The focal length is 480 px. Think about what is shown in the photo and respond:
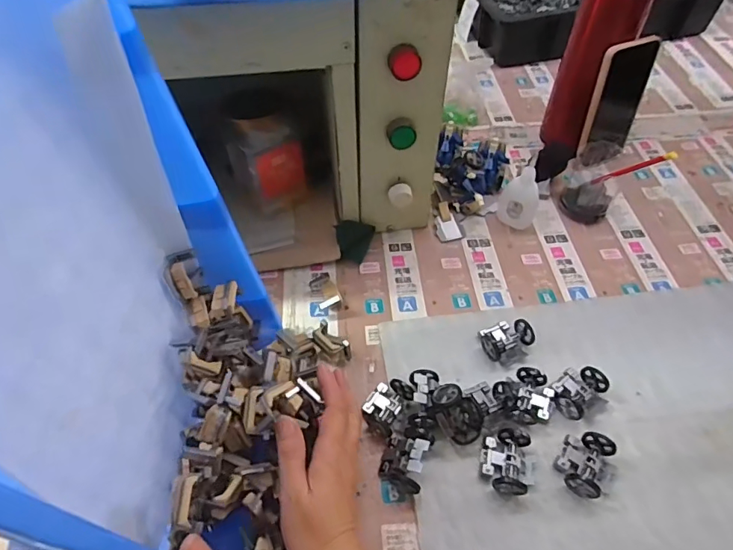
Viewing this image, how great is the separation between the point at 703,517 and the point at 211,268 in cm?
45.1

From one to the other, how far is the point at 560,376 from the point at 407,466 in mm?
183

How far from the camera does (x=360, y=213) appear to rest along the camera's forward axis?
0.56 meters

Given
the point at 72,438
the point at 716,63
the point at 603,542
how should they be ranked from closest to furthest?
the point at 72,438, the point at 603,542, the point at 716,63

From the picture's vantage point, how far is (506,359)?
0.47 m

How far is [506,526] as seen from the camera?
1.251 feet

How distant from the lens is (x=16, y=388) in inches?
9.41

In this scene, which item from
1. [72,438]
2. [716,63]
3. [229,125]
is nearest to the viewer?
[72,438]

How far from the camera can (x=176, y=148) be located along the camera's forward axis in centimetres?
32.1

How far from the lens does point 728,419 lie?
1.430 ft

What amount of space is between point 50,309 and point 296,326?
259 millimetres

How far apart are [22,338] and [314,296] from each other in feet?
0.99

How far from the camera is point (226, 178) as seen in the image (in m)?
0.56

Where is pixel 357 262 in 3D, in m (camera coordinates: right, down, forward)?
(-0.011, -0.015, 0.559)

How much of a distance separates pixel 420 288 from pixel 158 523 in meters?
0.33

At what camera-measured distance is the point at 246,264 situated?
16.28 inches

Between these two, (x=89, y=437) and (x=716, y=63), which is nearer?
(x=89, y=437)

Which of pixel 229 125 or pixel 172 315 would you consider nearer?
pixel 172 315

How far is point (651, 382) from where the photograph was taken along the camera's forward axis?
1.523 feet

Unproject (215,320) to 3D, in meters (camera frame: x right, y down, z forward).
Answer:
(-0.123, 0.037, 0.390)

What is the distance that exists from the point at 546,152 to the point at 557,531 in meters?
0.43

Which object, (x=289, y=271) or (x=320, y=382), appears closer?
(x=320, y=382)

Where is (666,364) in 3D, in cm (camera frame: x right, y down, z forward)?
(30.0, 8.9, 47.6)
